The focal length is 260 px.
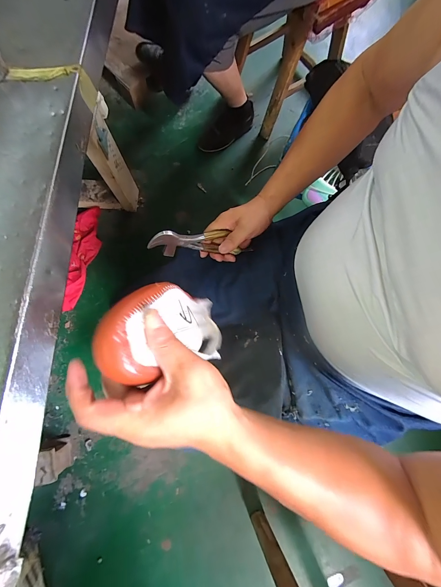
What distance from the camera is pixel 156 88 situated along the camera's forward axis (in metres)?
1.11

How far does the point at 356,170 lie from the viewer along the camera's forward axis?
22.95 inches

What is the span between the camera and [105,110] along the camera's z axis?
66.0 cm

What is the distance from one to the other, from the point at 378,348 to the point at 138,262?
951 millimetres

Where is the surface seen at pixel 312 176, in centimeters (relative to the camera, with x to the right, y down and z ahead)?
(14.5, -19.2, 42.8)

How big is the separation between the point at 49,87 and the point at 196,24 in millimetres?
575

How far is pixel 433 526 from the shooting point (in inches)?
8.72

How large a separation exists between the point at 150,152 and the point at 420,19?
1035mm

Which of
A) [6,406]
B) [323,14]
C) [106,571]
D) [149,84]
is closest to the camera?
[6,406]

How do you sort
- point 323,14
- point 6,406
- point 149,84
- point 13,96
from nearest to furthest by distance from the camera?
1. point 6,406
2. point 13,96
3. point 323,14
4. point 149,84

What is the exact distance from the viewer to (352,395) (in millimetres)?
405

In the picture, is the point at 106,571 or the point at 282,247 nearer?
the point at 282,247

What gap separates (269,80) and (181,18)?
0.68 metres

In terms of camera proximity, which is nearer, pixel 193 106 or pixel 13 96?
pixel 13 96

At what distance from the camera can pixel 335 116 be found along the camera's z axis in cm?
37.5

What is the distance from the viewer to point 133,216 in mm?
1048

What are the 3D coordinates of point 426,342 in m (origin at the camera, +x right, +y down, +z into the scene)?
(0.167, 0.039, 0.233)

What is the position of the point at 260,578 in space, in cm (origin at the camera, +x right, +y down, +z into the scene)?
(11.9, 91.5, 90.9)

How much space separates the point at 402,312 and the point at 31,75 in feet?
1.88

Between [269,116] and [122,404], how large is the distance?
120.0cm

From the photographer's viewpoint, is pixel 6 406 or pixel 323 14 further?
pixel 323 14

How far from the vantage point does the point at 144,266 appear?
3.557ft

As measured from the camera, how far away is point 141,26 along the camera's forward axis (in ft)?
2.54
